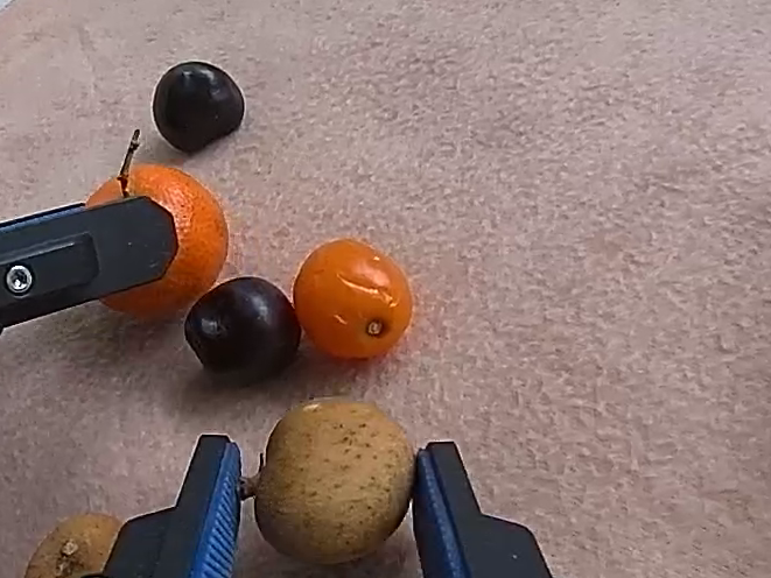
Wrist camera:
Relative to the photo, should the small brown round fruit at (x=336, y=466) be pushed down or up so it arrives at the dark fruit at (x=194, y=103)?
Up

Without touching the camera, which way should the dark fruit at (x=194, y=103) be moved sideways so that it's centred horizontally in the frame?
Right

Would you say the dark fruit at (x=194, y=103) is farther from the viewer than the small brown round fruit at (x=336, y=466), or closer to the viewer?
Farther

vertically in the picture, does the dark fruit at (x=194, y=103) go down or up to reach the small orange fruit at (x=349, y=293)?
Down

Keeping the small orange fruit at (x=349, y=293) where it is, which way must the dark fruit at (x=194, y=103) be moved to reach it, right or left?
Right

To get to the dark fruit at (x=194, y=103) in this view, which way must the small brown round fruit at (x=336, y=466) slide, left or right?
Left

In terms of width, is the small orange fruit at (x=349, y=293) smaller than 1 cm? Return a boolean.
False

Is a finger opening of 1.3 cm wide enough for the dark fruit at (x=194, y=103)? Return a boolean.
False

